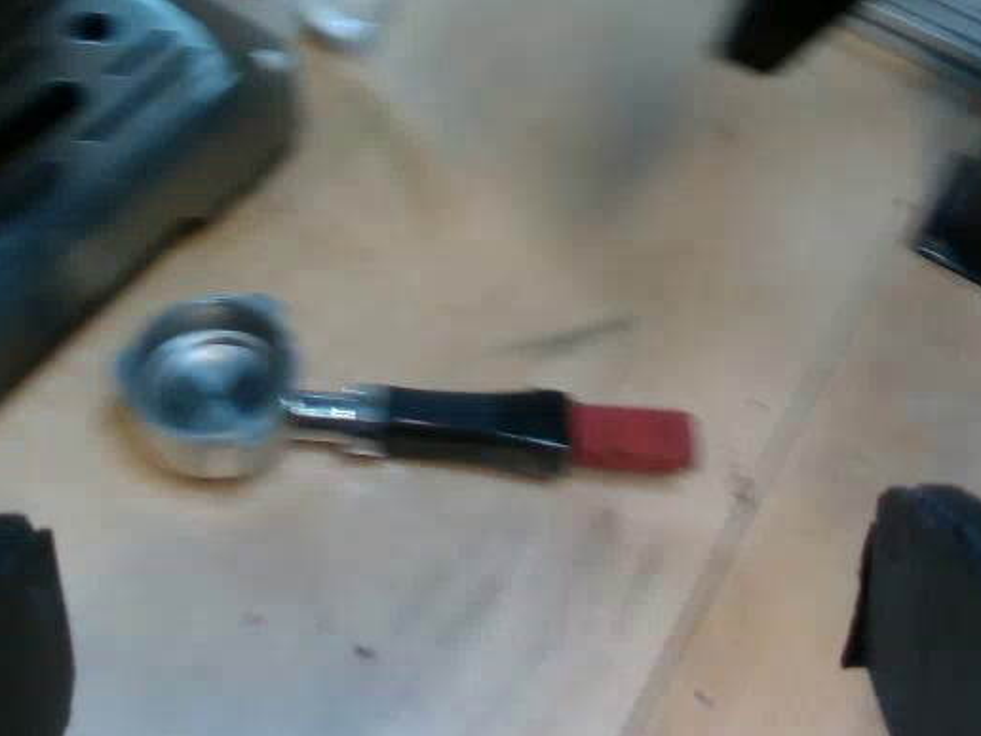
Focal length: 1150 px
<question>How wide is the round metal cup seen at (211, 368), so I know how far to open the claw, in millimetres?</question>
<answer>57 mm</answer>
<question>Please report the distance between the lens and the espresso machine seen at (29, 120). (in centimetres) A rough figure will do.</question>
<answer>Looks like 43 cm.</answer>
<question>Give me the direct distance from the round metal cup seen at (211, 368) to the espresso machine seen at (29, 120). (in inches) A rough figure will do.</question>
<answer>It comes to 5 in.</answer>
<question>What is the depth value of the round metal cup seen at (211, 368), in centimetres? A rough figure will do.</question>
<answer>About 42 cm.</answer>
